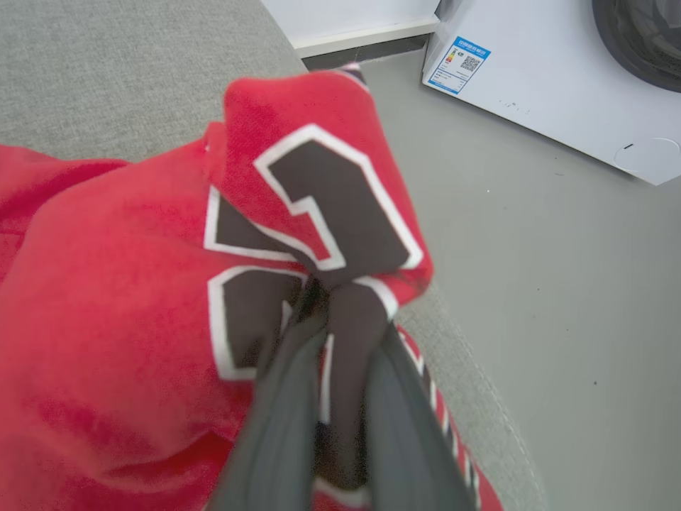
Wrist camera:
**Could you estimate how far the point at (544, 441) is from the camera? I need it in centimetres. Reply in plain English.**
The camera depth at the point at (544, 441) is 75.6 centimeters.

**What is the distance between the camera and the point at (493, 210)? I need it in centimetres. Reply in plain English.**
The distance between the camera and the point at (493, 210) comes out to 80.4 centimeters.

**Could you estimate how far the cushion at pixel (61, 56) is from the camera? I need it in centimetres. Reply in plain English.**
The estimated depth of the cushion at pixel (61, 56) from the camera is 16.0 centimeters.

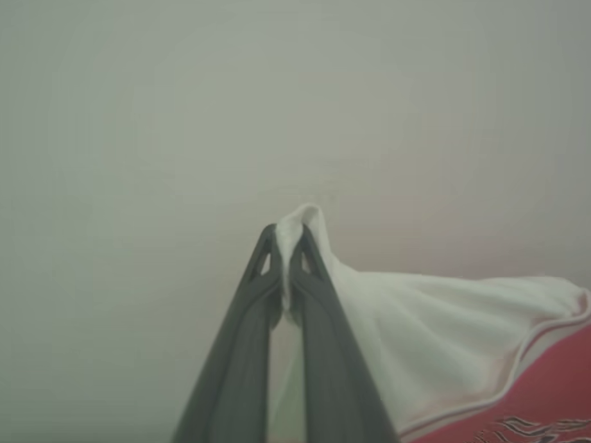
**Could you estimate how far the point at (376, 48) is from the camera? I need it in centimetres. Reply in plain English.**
The camera depth at the point at (376, 48) is 29.5 centimeters.

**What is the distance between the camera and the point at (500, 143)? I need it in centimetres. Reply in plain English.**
The distance between the camera and the point at (500, 143) comes out to 28.8 centimeters.

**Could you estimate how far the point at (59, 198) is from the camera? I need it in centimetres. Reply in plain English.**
The estimated depth of the point at (59, 198) from the camera is 29.6 centimeters.

